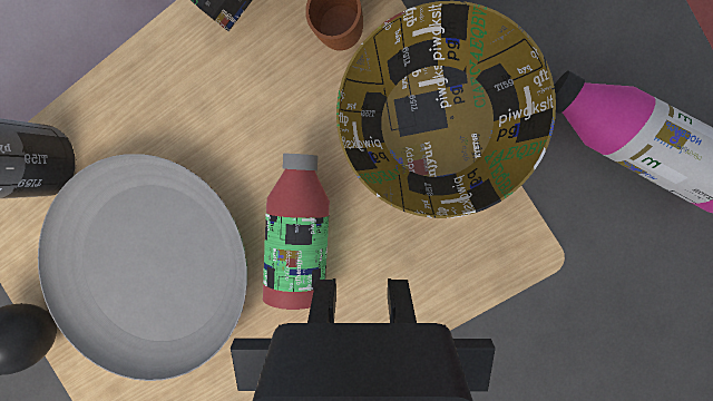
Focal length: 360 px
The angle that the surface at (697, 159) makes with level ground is 14 deg.
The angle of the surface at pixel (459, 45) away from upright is 35 deg.
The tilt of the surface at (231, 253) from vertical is 68 deg.
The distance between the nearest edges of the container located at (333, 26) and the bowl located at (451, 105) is 1 inch.
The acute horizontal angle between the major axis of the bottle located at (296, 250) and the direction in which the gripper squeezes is 86 deg.
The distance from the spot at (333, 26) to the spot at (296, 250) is 8 inches.
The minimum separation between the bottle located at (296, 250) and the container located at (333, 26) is 4 inches.
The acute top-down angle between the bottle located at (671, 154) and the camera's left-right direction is 30 deg.
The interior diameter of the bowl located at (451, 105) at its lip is 6 inches.
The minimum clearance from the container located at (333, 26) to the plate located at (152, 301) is 6 inches.
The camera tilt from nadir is 9 deg.
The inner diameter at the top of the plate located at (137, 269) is 8 inches.
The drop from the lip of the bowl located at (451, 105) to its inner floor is 2 inches.
